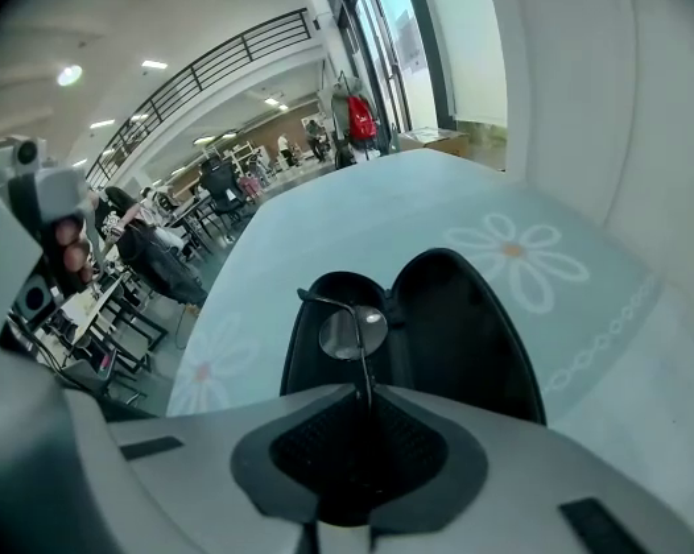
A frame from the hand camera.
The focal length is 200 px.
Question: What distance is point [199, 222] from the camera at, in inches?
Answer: About 129 inches.

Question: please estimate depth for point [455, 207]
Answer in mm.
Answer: About 255 millimeters.

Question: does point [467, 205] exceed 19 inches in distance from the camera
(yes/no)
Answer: No.

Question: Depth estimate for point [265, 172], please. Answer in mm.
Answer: About 4524 millimeters.

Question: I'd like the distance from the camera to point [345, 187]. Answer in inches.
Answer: About 19 inches.

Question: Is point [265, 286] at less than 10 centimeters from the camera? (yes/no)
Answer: No.

